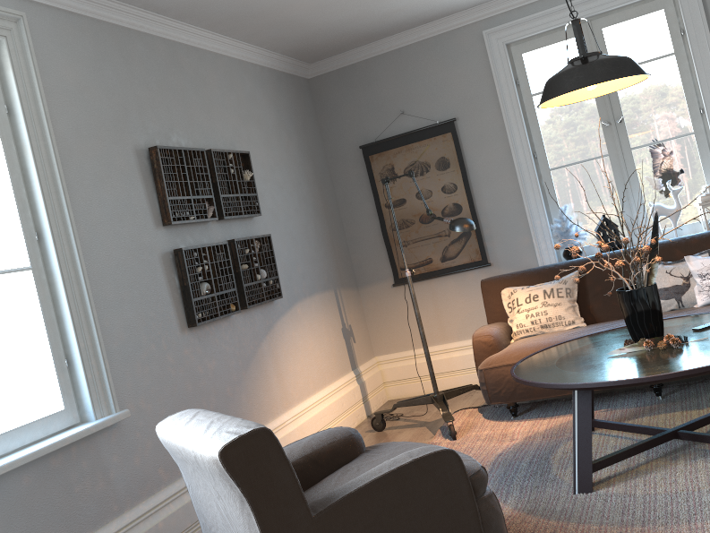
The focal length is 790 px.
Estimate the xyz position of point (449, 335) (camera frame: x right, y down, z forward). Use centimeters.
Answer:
(72, 53, 616)

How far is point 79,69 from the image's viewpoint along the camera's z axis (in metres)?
3.73

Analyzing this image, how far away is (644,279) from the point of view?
3625mm

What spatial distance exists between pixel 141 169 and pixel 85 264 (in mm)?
729

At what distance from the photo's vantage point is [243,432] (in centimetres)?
226

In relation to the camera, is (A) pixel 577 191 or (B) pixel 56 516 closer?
(B) pixel 56 516

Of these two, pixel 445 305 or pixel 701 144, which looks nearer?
pixel 701 144

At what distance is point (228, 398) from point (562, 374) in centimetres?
182

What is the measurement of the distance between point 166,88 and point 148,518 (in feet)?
7.53

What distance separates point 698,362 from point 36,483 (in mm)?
2572

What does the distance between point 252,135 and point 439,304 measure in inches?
78.5

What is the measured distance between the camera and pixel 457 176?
5.97 m

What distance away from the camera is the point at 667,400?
4.44 m

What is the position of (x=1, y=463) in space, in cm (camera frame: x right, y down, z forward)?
(-125, 70, 279)

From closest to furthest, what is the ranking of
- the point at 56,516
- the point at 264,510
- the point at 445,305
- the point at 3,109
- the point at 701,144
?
the point at 264,510, the point at 56,516, the point at 3,109, the point at 701,144, the point at 445,305

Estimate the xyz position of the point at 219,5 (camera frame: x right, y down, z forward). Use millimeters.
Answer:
(-763, -1471, 4435)

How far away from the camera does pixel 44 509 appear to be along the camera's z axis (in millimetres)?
2999

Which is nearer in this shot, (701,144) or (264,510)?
(264,510)

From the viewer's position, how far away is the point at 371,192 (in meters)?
6.26

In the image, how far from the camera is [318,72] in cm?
629

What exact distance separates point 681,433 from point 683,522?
0.81 meters

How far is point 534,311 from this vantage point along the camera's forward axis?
5.05 meters

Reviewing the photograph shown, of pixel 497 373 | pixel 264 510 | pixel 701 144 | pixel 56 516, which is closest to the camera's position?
pixel 264 510
